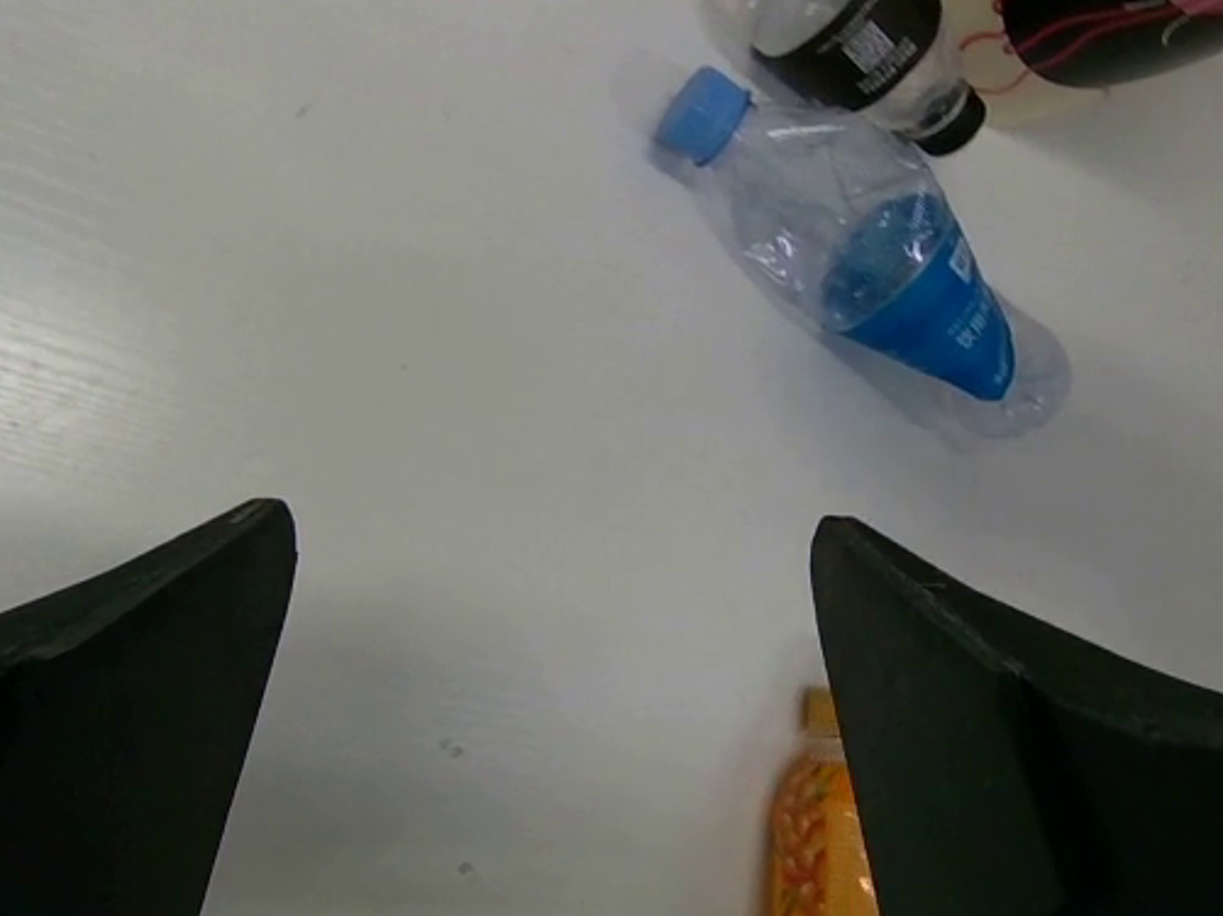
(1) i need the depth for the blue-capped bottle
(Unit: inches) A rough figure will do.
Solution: The blue-capped bottle lies at roughly 15in from the camera.
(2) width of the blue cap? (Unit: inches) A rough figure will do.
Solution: The real-world width of the blue cap is close to 1in.
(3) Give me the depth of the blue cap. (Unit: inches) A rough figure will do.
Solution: Relative to the camera, the blue cap sits at a depth of 14in.
